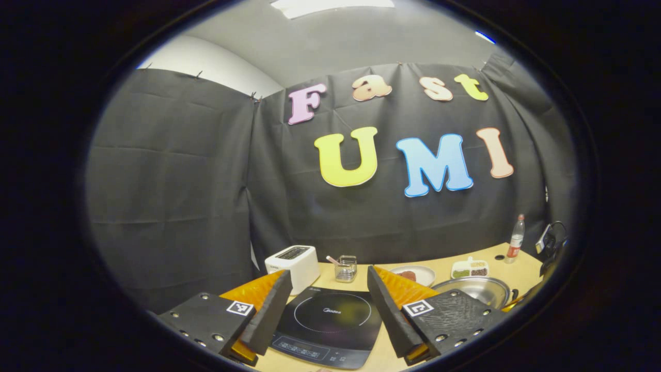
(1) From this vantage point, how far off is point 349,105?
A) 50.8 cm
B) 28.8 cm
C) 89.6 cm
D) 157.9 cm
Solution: C
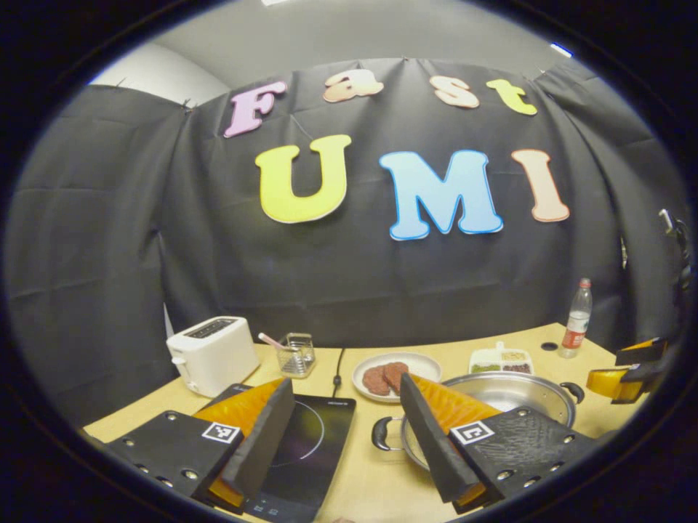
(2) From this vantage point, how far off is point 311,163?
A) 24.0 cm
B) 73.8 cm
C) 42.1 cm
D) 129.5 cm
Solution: B
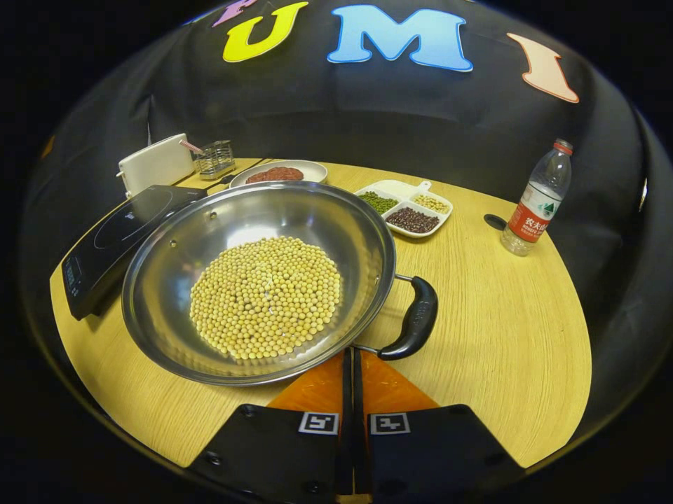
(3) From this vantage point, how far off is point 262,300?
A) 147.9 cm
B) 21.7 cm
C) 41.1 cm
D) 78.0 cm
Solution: B
